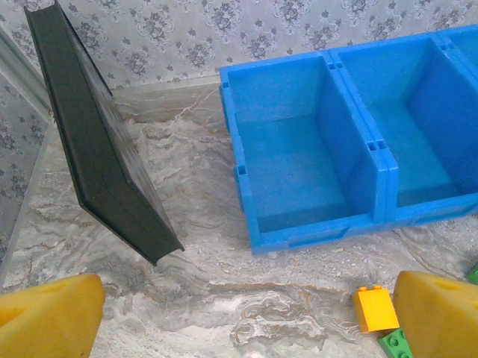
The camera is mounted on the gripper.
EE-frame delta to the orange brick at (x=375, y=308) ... Right by 5 inches / down by 7 inches / forward by 6 inches
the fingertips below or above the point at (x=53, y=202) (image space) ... Below
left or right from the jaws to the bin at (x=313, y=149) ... Right
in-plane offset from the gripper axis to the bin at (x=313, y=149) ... Right by 4 inches / down by 3 inches
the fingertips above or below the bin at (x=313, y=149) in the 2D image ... Below
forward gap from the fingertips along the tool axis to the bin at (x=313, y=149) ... 14 inches
